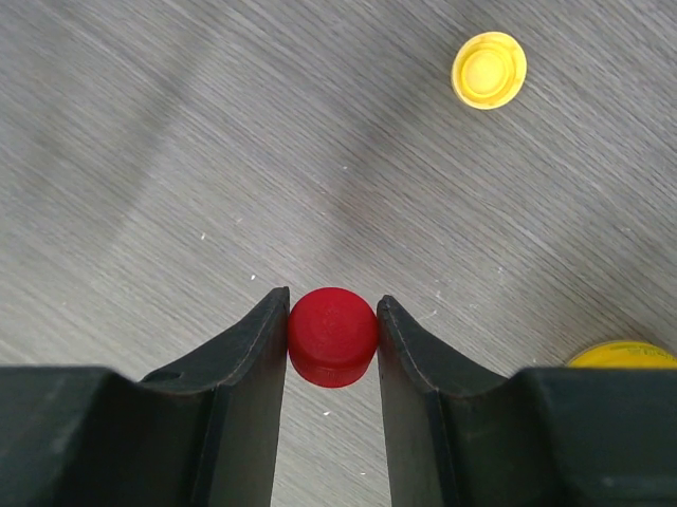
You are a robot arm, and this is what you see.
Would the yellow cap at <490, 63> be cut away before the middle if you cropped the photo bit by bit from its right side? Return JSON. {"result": "yes"}
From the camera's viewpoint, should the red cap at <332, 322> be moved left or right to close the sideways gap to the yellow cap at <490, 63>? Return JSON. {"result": "right"}
